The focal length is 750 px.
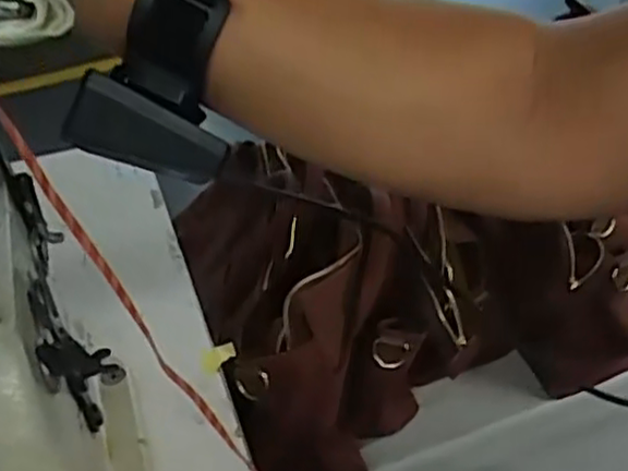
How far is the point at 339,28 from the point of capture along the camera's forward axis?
34.7 cm

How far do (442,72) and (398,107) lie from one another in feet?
0.080

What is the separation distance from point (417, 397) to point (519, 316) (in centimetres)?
14.6

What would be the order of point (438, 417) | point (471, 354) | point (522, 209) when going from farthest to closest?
point (438, 417), point (471, 354), point (522, 209)

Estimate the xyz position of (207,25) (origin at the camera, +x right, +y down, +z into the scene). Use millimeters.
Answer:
(-45, -89, 346)

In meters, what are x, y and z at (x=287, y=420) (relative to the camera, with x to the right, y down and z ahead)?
(-0.019, 0.138, 0.552)

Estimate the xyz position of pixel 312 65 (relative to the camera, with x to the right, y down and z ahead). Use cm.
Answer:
(0.0, -7.3, 34.4)

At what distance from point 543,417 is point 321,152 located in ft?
1.466

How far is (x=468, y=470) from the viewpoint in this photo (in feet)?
2.304

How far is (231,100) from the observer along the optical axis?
1.177ft

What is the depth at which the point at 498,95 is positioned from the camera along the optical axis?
33.6cm

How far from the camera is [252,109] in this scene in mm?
357

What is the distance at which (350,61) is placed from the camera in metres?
0.348

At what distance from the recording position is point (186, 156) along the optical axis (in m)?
0.364

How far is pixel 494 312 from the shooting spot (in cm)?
62.7

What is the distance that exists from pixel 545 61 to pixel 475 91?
32 millimetres

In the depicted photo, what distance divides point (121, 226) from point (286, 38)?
0.286 meters

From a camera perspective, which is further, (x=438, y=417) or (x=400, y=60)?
(x=438, y=417)

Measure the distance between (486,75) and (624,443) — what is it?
599mm

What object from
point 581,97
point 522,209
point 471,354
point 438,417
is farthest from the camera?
point 438,417

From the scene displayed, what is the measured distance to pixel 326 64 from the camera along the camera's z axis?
0.346 metres

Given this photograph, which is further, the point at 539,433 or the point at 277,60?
the point at 539,433

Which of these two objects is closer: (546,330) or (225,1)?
(225,1)
